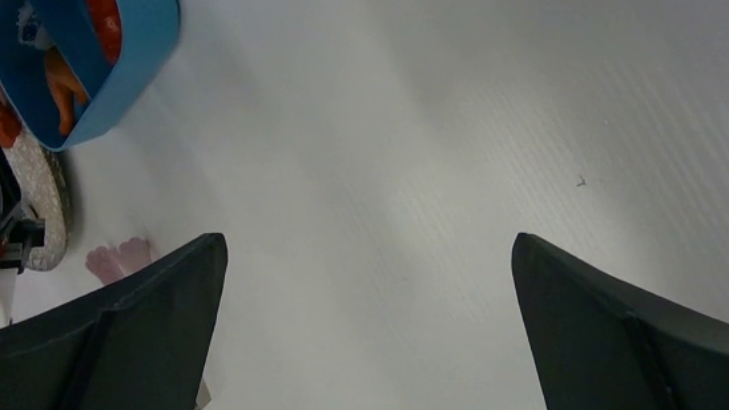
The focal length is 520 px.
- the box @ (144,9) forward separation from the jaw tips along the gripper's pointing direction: 17.7 centimetres
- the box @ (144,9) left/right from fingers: left 12.6 centimetres
